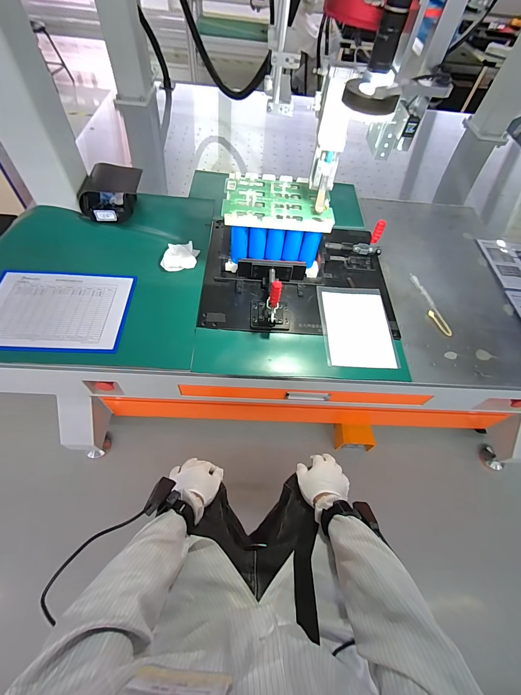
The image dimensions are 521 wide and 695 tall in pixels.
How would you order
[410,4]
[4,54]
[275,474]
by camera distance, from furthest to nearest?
1. [275,474]
2. [4,54]
3. [410,4]

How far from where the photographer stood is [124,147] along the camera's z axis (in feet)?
4.267

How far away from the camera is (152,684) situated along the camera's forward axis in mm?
288

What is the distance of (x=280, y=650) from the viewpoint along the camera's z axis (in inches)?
12.04

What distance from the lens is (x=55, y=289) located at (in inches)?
28.24

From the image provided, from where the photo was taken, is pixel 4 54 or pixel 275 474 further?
pixel 275 474

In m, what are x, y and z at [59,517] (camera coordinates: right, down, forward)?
(-1.108, 0.934, 1.690)

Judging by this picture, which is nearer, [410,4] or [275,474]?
[410,4]

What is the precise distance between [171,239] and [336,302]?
0.473m

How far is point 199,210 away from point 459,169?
137.3 cm

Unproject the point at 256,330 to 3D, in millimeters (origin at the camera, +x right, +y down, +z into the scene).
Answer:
(-8, -38, 698)

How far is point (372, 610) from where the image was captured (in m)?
0.402

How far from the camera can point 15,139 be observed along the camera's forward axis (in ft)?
2.283

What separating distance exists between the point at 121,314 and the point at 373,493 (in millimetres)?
1763

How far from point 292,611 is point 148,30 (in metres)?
1.979

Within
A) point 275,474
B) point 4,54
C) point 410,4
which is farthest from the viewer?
point 275,474

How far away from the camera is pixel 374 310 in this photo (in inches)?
29.75

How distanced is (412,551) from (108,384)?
5.997 ft

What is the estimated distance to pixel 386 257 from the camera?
0.869 meters

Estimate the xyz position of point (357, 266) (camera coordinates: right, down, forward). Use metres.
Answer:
(0.262, -0.218, 0.826)

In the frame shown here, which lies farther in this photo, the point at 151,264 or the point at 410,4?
the point at 151,264

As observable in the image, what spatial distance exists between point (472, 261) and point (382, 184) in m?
0.439

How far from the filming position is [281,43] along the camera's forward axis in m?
0.409
